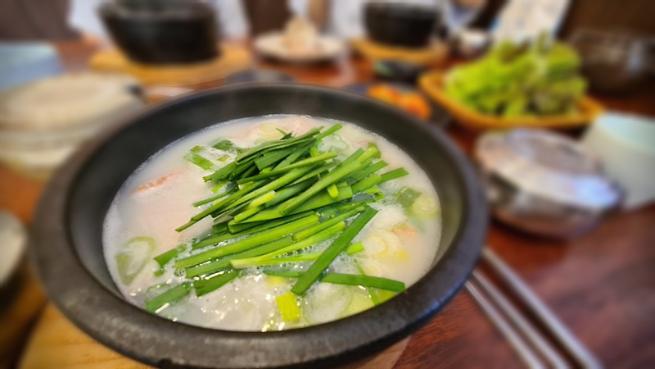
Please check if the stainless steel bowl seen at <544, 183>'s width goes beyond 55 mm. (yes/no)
Yes.
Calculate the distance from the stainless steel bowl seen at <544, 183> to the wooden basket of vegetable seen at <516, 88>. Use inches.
6.3 in.
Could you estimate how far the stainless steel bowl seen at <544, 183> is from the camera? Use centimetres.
35.1 cm.
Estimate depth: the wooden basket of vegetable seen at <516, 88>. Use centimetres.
47.0 cm.
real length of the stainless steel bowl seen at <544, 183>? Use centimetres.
12.4 cm.
